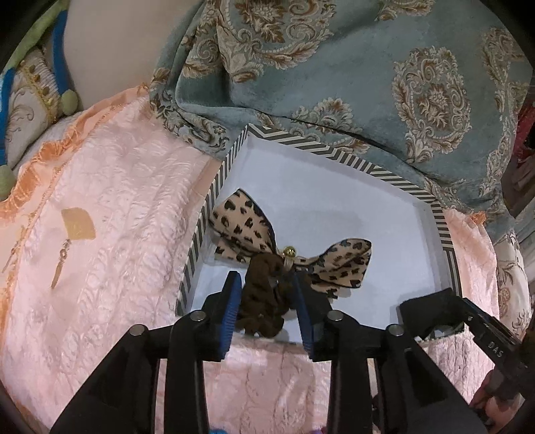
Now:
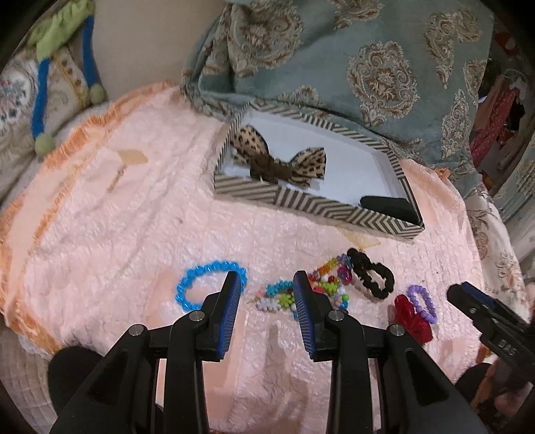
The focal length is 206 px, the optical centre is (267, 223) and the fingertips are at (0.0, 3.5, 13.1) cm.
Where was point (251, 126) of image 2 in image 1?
[246, 193]
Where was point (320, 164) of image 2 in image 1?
[359, 266]
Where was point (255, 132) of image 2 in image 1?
[254, 205]
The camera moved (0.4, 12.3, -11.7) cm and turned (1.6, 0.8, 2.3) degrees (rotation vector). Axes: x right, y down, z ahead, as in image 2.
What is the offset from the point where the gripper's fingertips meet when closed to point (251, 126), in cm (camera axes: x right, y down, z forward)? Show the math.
In image 1: (246, 193)
Lens distortion: too large to triangulate
Depth by eye: about 27.3 cm
Right of the camera: about -2.3 cm
Down from the camera: about -14.1 cm
From the fingertips = (right, down, depth) - fingertips = (-2.3, -14.1, 27.3) - (0.0, 3.5, 13.1) = (-2.3, -17.6, 14.2) cm
Would closing now pinch that exact spot? no
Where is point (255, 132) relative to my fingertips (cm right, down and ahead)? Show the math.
In image 1: (254, 205)
Lens distortion: too large to triangulate
Depth by eye: about 27.5 cm
Right of the camera: about -1.7 cm
Down from the camera: about -13.2 cm
From the fingertips = (right, down, depth) - fingertips = (-1.7, -13.2, 27.5) - (0.0, 3.5, 13.1) = (-1.7, -16.7, 14.4) cm
Would closing now pinch that exact spot? no
